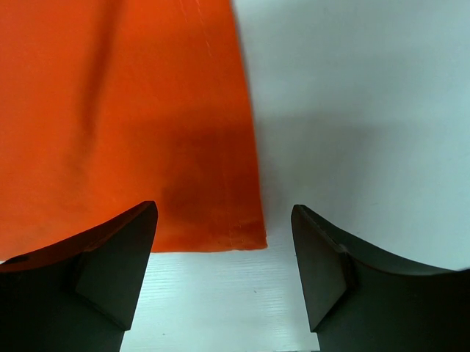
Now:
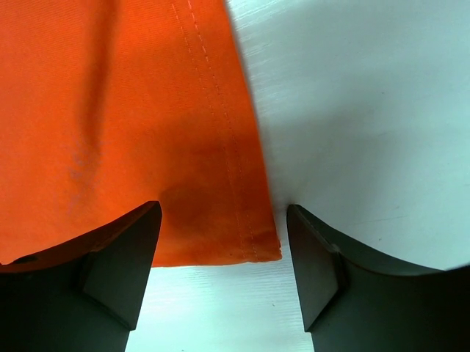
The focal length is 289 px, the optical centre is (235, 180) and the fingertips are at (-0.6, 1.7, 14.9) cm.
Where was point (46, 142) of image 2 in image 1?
[42, 127]
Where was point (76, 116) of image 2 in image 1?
[75, 103]
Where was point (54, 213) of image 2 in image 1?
[44, 196]
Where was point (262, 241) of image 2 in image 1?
[250, 230]
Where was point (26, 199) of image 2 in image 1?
[16, 182]
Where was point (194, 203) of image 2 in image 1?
[186, 193]
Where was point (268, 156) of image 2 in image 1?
[261, 149]
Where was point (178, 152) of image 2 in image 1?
[173, 143]
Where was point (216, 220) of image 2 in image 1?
[206, 210]
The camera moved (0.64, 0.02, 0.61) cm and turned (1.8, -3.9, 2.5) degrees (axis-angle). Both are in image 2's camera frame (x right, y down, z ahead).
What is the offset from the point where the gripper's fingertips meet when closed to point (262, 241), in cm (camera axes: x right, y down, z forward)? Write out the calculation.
Match in image 1: (250, 230)
Lens distortion: small
With the camera's turn undone = (250, 230) rotated by (-1.8, 3.9, -2.5) degrees = (272, 239)
Parallax in x = 272 - 262 = 10 px
Pixels from centre = 272 - 235 = 37 px
Depth = (focal length * move right - pixels from centre * move ahead) / parallax = (289 * 0.64 - 37 * 0.61) / 10 = (184.96 - 22.57) / 10 = 162.39 / 10 = 16.2 cm
Right of the camera = (x - centre x) * depth / focal length = (262 - 235) * 16.2 / 289 = 1.5 cm
Down from the camera = (y - centre y) * depth / focal length = (241 - 180) * 16.2 / 289 = 3.4 cm
From the fingertips = (right, down, depth) - fingertips = (1.5, 3.4, 16.2) - (-0.6, 1.7, 14.9) = (2.1, 1.7, 1.3) cm
Between the fingers? no
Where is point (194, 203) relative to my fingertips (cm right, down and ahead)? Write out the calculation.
Match in image 1: (186, 193)
Lens distortion: small, but the parallax is too slight for a reliable depth
Depth by eye: about 15.7 cm
Right of the camera = (x - centre x) * depth / focal length = (194 - 235) * 15.7 / 289 = -2.2 cm
Down from the camera = (y - centre y) * depth / focal length = (203 - 180) * 15.7 / 289 = 1.2 cm
From the fingertips = (right, down, depth) - fingertips = (-2.2, 1.2, 15.7) - (-0.6, 1.7, 14.9) = (-1.6, -0.5, 0.8) cm
Between the fingers? maybe
